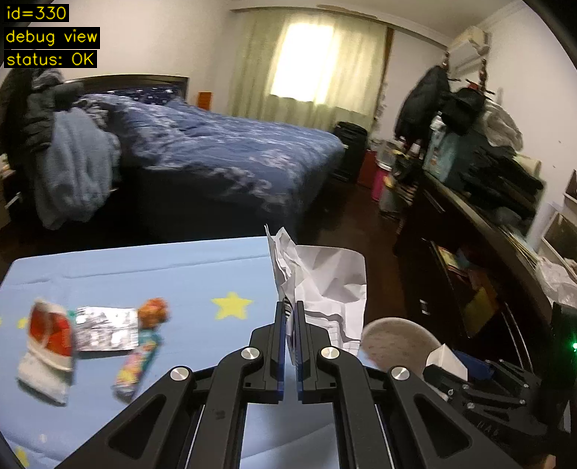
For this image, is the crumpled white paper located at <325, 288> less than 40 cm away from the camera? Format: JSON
{"answer": true}
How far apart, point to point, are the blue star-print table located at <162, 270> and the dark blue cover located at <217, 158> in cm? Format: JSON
{"answer_cm": 42.2}
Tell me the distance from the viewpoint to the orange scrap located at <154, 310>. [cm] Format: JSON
{"answer_cm": 20.8}
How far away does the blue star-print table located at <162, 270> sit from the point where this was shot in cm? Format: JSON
{"answer_cm": 29.0}
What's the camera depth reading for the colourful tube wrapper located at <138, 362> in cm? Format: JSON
{"answer_cm": 15.8}
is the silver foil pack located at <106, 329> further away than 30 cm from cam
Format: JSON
{"answer": false}
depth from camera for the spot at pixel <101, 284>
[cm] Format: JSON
{"answer_cm": 23.3}
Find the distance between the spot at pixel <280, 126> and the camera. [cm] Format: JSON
{"answer_cm": 181.7}
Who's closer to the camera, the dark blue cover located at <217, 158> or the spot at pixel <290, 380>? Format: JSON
{"answer": "spot at pixel <290, 380>"}
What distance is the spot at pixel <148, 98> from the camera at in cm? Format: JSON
{"answer_cm": 155.9}
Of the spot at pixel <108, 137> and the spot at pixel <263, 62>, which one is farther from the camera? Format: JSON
{"answer": "spot at pixel <263, 62>"}
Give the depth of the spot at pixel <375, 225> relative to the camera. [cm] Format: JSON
{"answer_cm": 186.4}
